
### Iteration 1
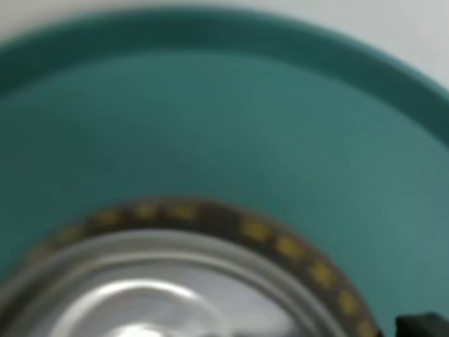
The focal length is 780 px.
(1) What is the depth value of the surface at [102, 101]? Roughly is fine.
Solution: 0.20 m
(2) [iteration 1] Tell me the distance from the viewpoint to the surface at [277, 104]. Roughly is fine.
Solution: 0.19 m

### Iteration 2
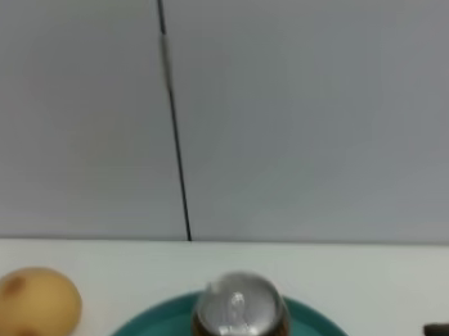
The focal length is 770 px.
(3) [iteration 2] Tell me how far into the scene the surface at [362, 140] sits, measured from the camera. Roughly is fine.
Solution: 0.57 m
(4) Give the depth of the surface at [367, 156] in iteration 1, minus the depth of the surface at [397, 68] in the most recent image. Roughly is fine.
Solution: -0.34 m
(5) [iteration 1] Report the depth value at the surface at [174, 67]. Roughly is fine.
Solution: 0.20 m
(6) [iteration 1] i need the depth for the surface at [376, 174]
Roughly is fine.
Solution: 0.18 m
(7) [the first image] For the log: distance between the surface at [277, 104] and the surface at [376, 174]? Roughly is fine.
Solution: 0.03 m
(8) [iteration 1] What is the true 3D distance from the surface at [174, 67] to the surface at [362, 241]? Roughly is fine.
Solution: 0.06 m
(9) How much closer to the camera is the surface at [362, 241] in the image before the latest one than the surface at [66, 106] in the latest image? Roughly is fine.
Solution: 0.40 m
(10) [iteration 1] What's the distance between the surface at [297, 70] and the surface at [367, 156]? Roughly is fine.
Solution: 0.03 m
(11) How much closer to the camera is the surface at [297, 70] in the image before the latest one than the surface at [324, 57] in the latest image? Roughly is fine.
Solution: 0.33 m
